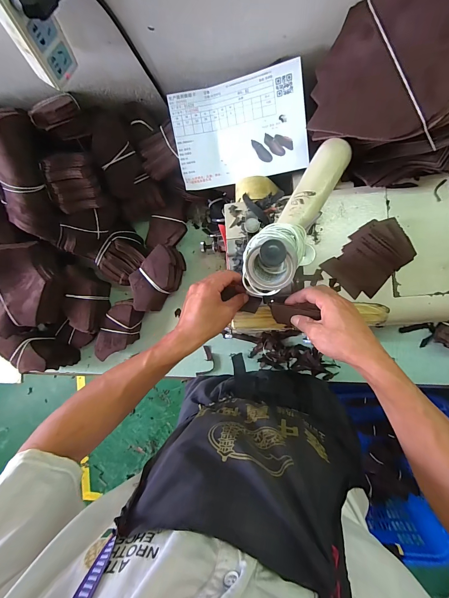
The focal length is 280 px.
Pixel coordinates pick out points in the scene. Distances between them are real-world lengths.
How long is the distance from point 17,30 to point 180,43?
0.668 ft

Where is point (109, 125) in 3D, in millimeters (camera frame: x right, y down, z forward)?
(-196, -295, 471)

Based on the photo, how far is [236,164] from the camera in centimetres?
46.8

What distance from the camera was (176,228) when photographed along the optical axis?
1.874 ft

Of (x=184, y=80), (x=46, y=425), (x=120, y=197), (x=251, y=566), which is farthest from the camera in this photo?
(x=120, y=197)

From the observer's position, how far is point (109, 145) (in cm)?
48.5

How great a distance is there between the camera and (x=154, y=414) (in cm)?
148.6

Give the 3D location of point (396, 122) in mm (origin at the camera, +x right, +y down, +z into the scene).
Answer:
(200, -206, 322)

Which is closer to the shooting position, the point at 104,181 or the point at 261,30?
the point at 261,30

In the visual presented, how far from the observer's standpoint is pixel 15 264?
0.551m

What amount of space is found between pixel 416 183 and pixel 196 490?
0.495 meters

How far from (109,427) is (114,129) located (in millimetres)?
478

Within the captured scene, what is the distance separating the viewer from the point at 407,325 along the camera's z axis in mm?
547

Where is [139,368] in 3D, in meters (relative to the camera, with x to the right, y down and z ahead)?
(-0.110, 0.091, 0.360)

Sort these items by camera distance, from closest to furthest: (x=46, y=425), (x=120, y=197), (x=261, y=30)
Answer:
(x=46, y=425)
(x=261, y=30)
(x=120, y=197)

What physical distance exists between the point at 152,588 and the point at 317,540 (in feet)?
0.399

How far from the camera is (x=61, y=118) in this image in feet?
1.413

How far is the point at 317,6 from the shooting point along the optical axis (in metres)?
0.344

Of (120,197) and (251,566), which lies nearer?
(251,566)

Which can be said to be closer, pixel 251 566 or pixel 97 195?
pixel 251 566

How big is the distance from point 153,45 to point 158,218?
0.881 ft

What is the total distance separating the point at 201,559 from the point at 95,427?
8.24 inches

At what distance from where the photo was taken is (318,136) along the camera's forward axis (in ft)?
1.241
